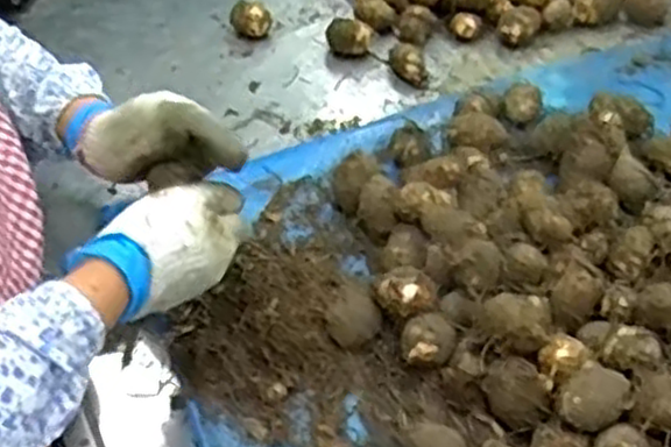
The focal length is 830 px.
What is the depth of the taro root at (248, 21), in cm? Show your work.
Endpoints: (229, 21), (273, 21)
Physical size ≈ 4.8 cm
Size in pixels = 273 − 229 = 44 px
Distance from the camera = focal length × physical size / size in pixels = 830 × 4.8 / 44 = 90.5 cm
